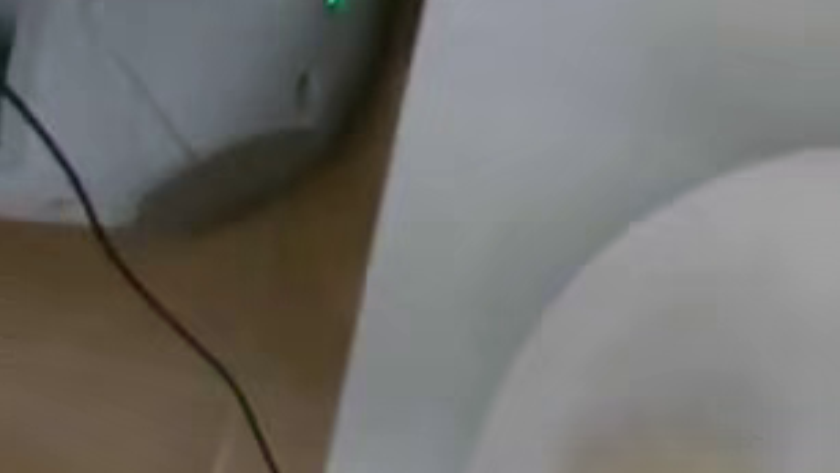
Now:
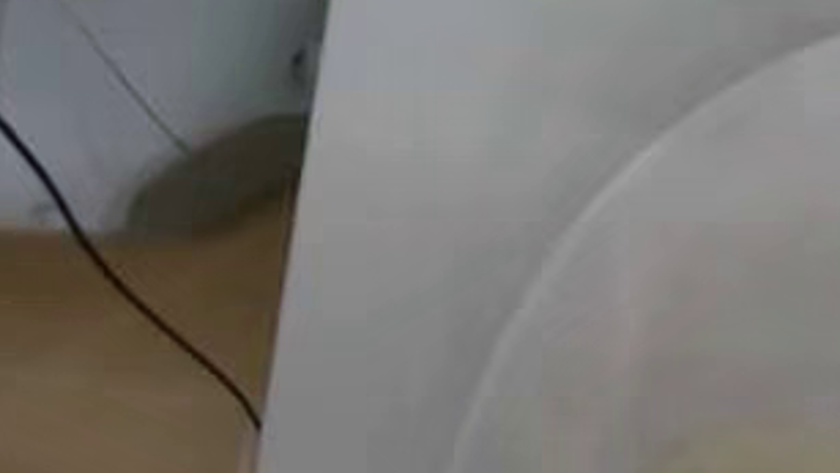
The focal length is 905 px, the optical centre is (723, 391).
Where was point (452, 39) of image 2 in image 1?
[472, 150]
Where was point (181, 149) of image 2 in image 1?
[191, 155]
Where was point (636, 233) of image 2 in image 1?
[596, 298]
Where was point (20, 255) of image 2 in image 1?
[26, 241]
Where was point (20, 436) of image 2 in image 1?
[16, 408]
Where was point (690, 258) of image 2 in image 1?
[634, 316]
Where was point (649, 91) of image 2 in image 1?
[612, 192]
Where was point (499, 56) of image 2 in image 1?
[505, 163]
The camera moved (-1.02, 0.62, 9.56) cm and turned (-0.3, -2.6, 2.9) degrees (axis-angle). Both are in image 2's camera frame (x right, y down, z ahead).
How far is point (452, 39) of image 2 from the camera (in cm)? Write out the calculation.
Same point in image 1: (472, 150)
Lens distortion: small
Corrected for the turn = (472, 150) rotated by (0.3, 2.6, -2.9) degrees = (504, 160)
Parallax in y = 160 − 39 = 121 px
Pixels from centre = 160 − 391 = -231 px
Depth = (focal length × move down − pixels from centre × move ahead) ÷ parallax = (905 × 0.62 − (-231) × 9.56) ÷ 121 = (561.1 − (-2208.36)) ÷ 121 = 2769.46 ÷ 121 = 22.9 cm
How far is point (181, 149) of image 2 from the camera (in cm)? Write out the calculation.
Same point in image 1: (191, 155)
Lens distortion: small
Corrected for the turn = (191, 155) rotated by (0.3, 2.6, -2.9) degrees = (233, 182)
Parallax in x = 233 − 181 = 52 px
Pixels from centre = 233 − 723 = -490 px
Depth = (focal length × move right − pixels from centre × move ahead) ÷ parallax = (905 × (-1.02) − (-490) × 9.56) ÷ 52 = (-923.1 − (-4684.4)) ÷ 52 = 3761.3 ÷ 52 = 72.3 cm
